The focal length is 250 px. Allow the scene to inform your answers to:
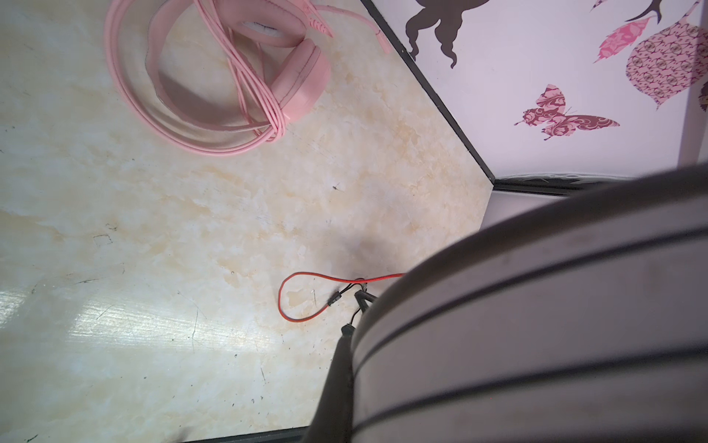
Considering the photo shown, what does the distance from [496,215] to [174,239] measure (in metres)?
0.902

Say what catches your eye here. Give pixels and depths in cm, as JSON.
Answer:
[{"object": "table", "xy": [283, 306], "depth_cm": 41.9}]

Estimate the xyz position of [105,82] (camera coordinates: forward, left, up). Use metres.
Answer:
(0.259, 0.265, 0.126)

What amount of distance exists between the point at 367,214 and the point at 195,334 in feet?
1.088

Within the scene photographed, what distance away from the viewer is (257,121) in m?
0.354

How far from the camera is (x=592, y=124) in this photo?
1.784 feet

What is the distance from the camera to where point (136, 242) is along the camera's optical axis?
0.291 meters

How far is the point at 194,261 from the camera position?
0.331 metres

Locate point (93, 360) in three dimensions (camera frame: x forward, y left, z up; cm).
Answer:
(28.2, 30.1, -15.9)

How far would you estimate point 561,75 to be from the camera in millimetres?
470

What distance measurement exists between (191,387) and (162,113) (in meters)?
0.343

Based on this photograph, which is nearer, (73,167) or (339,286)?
(73,167)

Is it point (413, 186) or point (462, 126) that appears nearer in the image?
point (413, 186)

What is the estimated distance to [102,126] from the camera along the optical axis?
26.1 cm

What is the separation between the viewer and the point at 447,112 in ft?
2.116

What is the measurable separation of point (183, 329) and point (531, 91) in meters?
0.746

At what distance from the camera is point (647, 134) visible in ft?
1.666

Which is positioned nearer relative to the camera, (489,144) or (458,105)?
(458,105)
